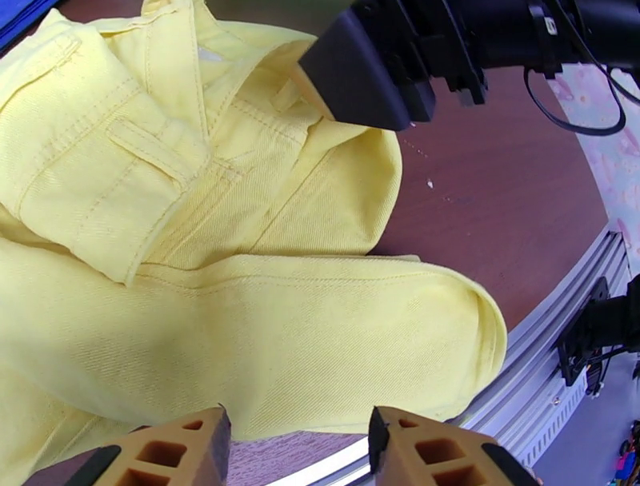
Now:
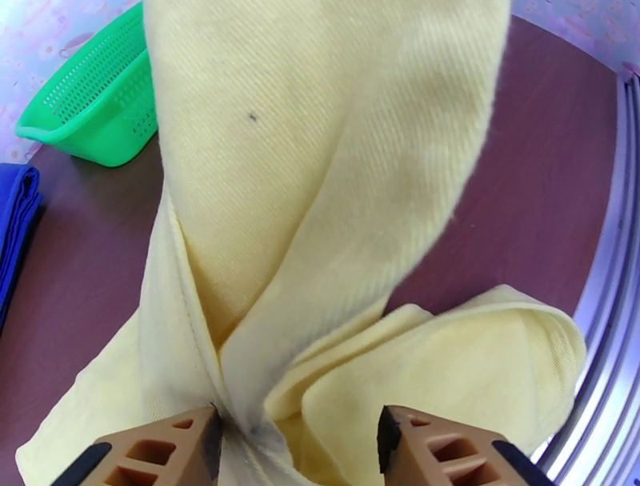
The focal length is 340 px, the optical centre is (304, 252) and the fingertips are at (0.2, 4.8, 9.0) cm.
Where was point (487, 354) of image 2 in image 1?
[448, 326]
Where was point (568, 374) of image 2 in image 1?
[482, 377]
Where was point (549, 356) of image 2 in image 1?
[476, 357]
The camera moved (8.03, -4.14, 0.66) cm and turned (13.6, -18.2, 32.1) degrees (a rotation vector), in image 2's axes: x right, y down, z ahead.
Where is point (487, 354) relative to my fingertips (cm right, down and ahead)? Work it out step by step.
Match in image 1: (448, 326)
Lens distortion: small
With the camera's turn undone = (448, 326) rotated by (-13.6, 18.2, -32.1) degrees = (662, 287)
Shift in x = 662 - 487 = 175 px
Pixels from centre = 662 - 304 = 358 px
Depth = (focal length * move right - pixels from centre * move ahead) / shift = (340 * 8.03 - 358 * 0.66) / 175 = (2730.2 - 236.28) / 175 = 2493.92 / 175 = 14.3 cm
Right of the camera: about 9.1 cm
Down from the camera: about 5.0 cm
Offset = (right, down, depth) - fingertips = (9.1, 5.0, 14.3) - (0.2, 4.8, 9.0) = (8.9, 0.2, 5.3) cm
Is that point where the fingertips would close? no
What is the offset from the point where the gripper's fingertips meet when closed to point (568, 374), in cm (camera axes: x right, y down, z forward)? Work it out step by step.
Match in image 1: (482, 377)
Lens distortion: too large to triangulate
Estimated depth: about 13.5 cm
Right of the camera: about 15.2 cm
Down from the camera: about 7.0 cm
Offset = (right, down, depth) - fingertips = (15.2, 7.0, 13.5) - (0.2, 4.8, 9.0) = (15.0, 2.2, 4.5) cm
Is that point where the fingertips would close? no
